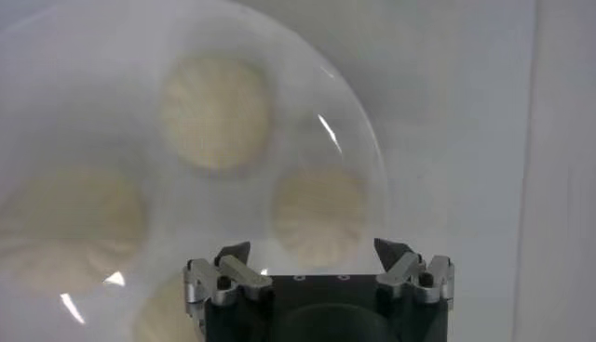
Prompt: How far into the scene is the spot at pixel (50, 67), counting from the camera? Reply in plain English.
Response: About 18.8cm from the camera.

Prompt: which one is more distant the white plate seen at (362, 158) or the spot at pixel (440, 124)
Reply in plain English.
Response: Looks like the spot at pixel (440, 124).

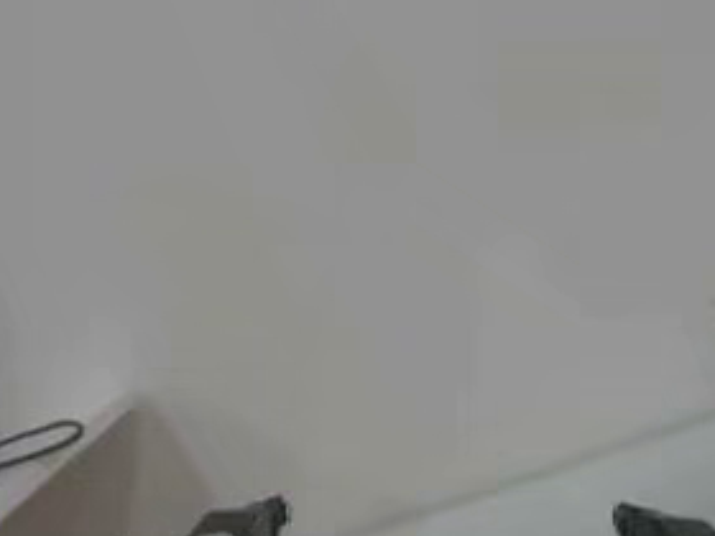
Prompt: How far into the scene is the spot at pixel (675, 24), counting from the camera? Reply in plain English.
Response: About 65.6cm from the camera.

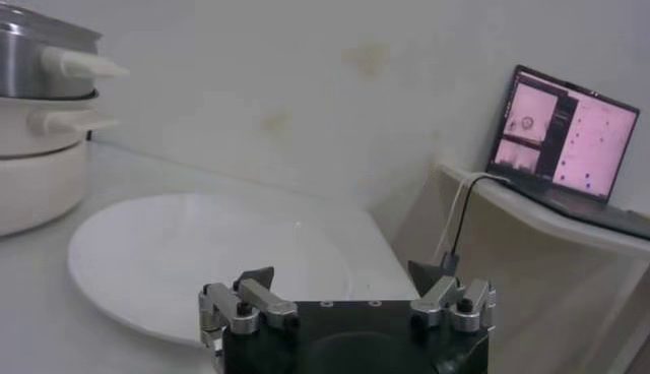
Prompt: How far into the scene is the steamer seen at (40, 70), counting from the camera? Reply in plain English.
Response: About 31.6cm from the camera.

